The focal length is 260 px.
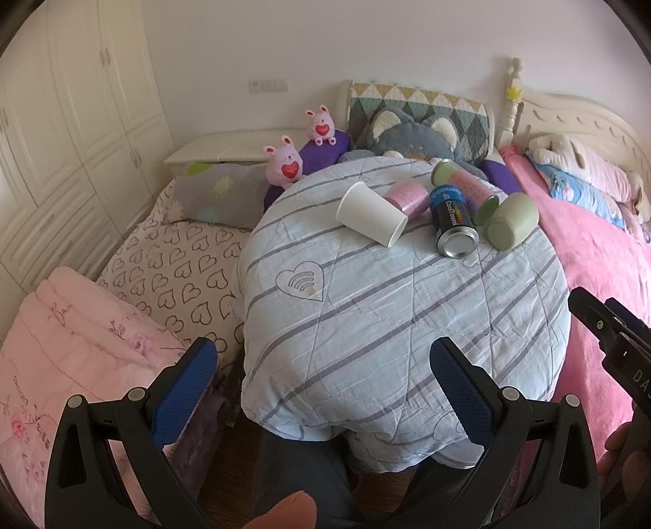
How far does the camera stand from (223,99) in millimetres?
1307

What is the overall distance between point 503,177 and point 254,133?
1.381 meters

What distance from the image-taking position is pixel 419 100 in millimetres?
926

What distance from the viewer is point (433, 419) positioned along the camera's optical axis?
213 millimetres

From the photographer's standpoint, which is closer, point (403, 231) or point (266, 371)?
point (266, 371)

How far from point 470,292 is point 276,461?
39.3 cm

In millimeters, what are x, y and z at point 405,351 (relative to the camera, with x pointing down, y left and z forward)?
(95, -89, 262)

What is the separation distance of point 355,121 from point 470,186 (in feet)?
2.755

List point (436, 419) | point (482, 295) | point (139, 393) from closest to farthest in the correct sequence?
point (139, 393) < point (436, 419) < point (482, 295)

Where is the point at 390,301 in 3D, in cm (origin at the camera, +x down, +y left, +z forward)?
(4.6, -8.0, 30.6)

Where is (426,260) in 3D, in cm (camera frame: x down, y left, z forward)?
(-0.6, -14.5, 34.9)

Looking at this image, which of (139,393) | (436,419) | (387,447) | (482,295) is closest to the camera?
(139,393)

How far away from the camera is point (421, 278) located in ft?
1.078

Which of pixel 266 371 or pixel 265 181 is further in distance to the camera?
pixel 265 181

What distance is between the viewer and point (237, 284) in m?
0.441

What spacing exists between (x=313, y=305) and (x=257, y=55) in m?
1.480

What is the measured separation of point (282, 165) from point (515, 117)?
46.13 inches

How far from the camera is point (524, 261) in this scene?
336mm

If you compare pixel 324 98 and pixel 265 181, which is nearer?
pixel 265 181

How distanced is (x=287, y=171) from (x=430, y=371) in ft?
2.095

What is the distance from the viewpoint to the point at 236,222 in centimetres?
106.4

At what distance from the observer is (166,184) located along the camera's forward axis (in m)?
1.705

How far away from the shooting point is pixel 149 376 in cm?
41.6
